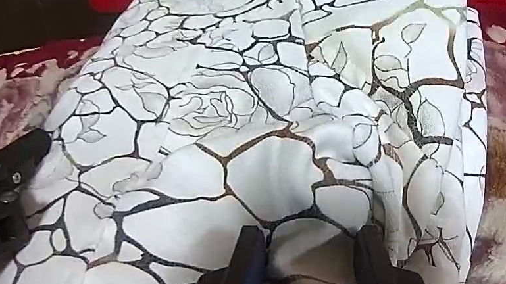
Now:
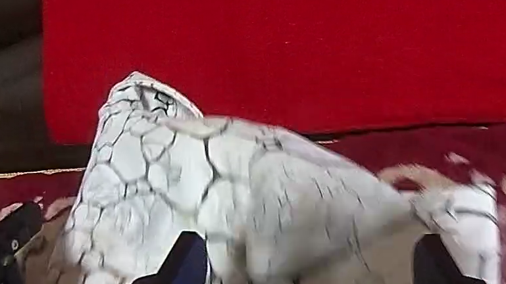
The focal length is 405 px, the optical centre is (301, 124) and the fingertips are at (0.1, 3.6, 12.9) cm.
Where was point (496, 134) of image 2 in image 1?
[481, 6]
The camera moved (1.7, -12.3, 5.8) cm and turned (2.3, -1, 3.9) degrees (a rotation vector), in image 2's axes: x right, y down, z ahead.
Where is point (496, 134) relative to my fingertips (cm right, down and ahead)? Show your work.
Match in image 1: (481, 6)
Lens distortion: too large to triangulate
Depth ≈ 31.3 cm
Right of the camera ≈ 16.5 cm
Down from the camera ≈ 0.9 cm
From the fingertips = (right, down, depth) - fingertips = (16.5, 0.9, 31.3) - (0.1, 3.6, 12.9) = (16.4, -2.7, 18.4) cm
If I closed now, would that point be between the fingertips? no
